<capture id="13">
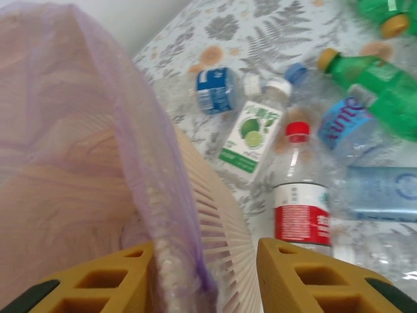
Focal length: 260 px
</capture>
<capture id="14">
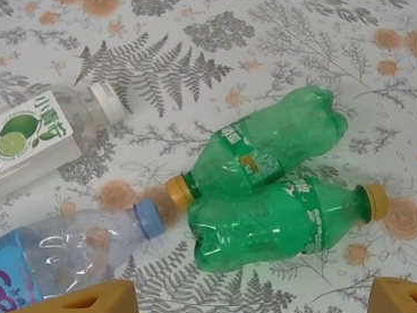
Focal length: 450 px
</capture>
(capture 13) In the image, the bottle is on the right.
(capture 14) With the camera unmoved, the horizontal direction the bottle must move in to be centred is left.
